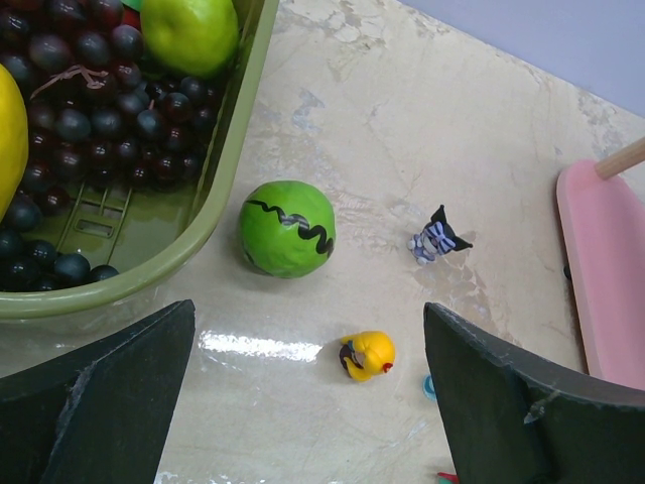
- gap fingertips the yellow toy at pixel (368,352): 17.4 centimeters
